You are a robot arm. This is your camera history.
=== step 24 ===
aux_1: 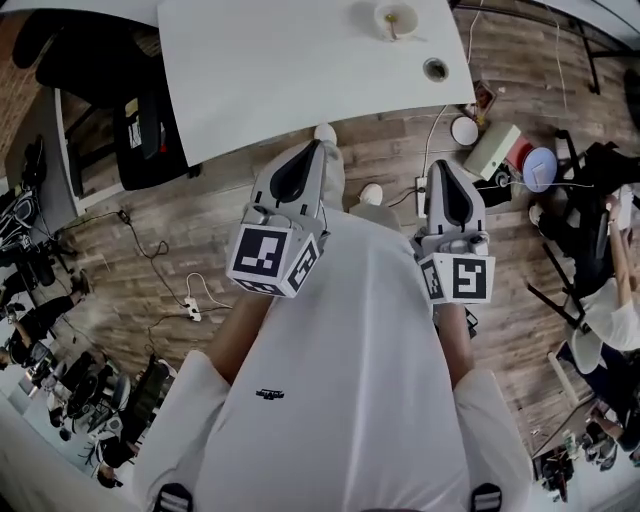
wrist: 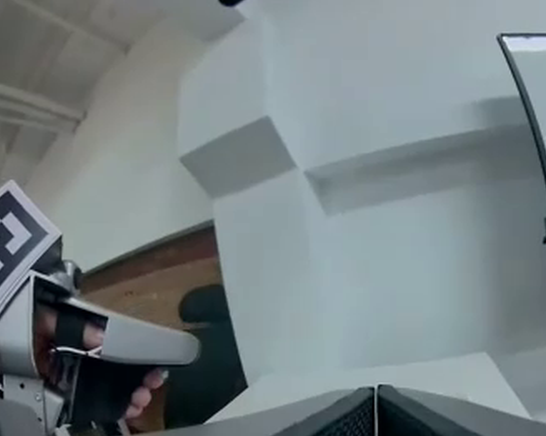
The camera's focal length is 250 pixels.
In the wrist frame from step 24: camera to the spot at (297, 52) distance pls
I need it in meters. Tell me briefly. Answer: Depth: 0.967 m.
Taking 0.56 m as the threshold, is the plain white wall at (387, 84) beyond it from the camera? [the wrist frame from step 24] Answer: Yes.
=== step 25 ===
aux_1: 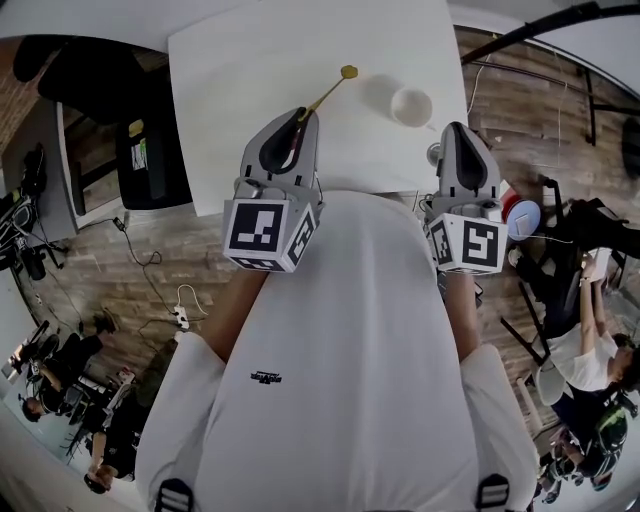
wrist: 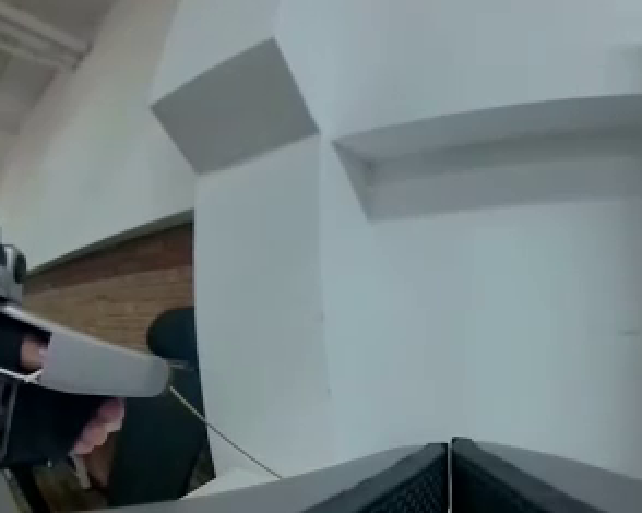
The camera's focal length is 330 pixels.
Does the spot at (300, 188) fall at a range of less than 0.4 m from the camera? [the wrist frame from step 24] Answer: No.
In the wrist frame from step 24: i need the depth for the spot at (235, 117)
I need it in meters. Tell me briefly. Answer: Close to 0.845 m.
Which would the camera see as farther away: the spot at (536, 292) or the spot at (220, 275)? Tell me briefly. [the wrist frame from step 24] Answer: Looks like the spot at (220, 275).
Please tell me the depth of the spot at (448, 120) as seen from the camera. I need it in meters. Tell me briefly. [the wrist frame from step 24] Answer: Somewhere near 0.638 m.
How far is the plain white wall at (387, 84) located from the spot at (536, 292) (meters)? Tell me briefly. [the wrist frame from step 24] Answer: Approximately 0.911 m.
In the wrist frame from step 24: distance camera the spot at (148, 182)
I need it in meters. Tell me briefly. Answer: 1.410 m.
